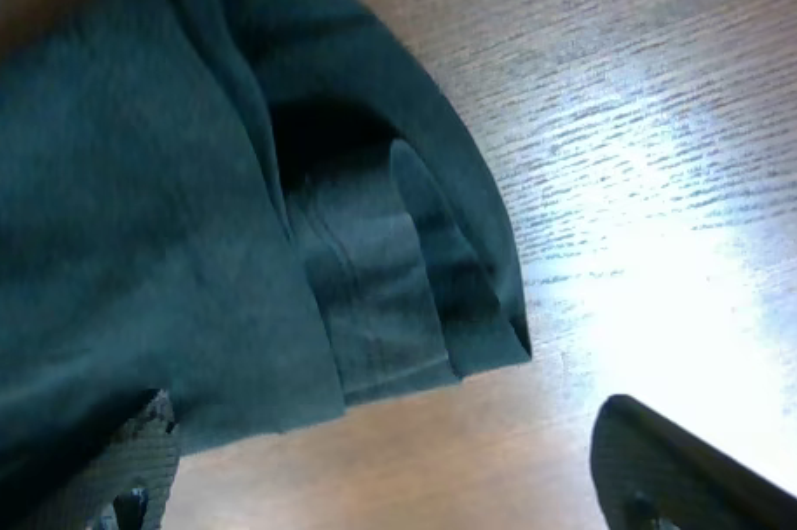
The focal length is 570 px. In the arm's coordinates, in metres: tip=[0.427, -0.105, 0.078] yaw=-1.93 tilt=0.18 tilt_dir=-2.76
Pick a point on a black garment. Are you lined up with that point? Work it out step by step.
Black garment: at (189, 217)
Where the gripper would land: (352, 203)
Error right in the picture: about -0.044 m
Error up in the picture: about 0.000 m
Picture right, in the arm's axes = (cos(yaw), sin(yaw)) = (cos(-1.93), sin(-1.93)) = (-0.352, -0.936)
Picture up, in the arm's axes = (-sin(yaw), cos(yaw)) = (0.936, -0.352)
Move = error right * picture right + error up * picture up = -0.044 * (-0.352, -0.936) + 0.000 * (0.936, -0.352) = (0.015, 0.041) m
Goal = tip + move = (0.427, -0.105) + (0.015, 0.041) = (0.442, -0.064) m
Length of the move = sqrt(0.015^2 + 0.041^2) = 0.044 m
Lined up (within 0.02 m)? 0.044 >= 0.02, so no
